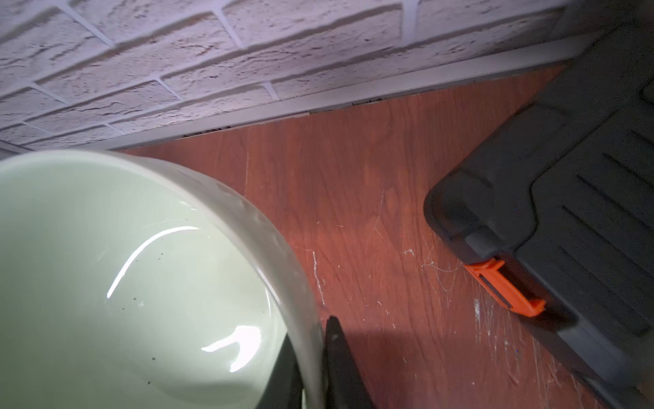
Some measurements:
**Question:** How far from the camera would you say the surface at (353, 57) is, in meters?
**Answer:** 0.261 meters

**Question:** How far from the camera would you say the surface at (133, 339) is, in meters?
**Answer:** 0.123 meters

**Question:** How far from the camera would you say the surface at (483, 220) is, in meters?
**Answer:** 0.141 meters

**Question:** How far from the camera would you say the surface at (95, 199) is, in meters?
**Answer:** 0.097 meters

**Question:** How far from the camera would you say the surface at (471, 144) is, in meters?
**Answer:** 0.222 meters

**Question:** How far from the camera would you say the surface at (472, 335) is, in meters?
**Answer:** 0.194 meters

